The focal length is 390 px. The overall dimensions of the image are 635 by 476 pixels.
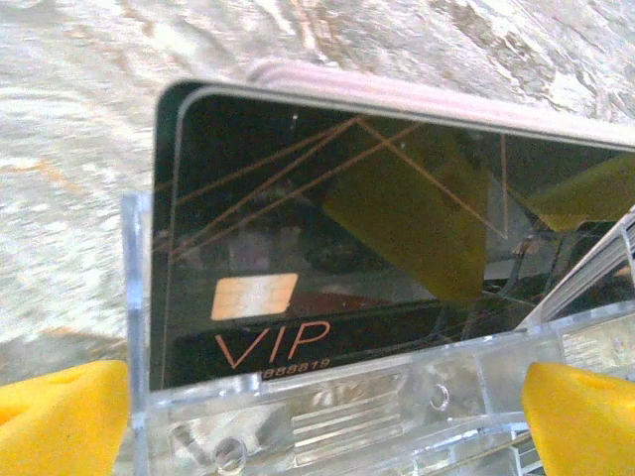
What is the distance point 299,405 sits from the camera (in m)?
0.140

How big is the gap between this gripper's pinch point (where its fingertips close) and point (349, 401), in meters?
0.062

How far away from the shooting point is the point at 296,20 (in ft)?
0.603

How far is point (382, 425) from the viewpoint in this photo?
15.2cm

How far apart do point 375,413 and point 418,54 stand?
7.33 inches

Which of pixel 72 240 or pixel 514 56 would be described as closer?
pixel 72 240

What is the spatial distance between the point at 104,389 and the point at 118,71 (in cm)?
11.4

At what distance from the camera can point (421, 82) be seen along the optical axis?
0.212m

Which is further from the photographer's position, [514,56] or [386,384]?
[514,56]

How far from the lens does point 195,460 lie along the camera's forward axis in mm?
124

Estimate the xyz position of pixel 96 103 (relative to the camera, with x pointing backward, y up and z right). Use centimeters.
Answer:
(-13.6, 4.8, -8.0)

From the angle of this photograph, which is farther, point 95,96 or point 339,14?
point 339,14

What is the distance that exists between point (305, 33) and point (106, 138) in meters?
0.104

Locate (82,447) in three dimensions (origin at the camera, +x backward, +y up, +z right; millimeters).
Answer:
(-76, -41, -47)

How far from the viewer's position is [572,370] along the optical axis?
83 millimetres

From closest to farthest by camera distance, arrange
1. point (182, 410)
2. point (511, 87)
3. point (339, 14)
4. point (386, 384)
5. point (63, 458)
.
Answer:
point (63, 458) < point (182, 410) < point (386, 384) < point (339, 14) < point (511, 87)

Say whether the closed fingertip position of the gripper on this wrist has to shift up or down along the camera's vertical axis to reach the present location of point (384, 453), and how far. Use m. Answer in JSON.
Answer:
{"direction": "down", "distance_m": 0.048}

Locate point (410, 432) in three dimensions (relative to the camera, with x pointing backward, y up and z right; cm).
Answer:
(-15.5, -7.8, 3.5)

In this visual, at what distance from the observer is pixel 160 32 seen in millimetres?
153

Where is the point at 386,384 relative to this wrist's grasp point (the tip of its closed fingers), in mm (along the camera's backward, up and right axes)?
(-60, -22, 24)

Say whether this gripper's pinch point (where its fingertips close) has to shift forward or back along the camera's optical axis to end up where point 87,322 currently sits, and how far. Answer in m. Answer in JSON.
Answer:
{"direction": "forward", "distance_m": 0.028}

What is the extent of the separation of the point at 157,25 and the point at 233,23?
3.2 centimetres

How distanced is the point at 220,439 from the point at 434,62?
21.4 centimetres

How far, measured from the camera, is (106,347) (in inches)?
4.78

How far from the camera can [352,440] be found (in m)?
0.148

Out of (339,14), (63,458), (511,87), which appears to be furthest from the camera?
(511,87)

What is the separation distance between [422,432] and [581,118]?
0.252 m
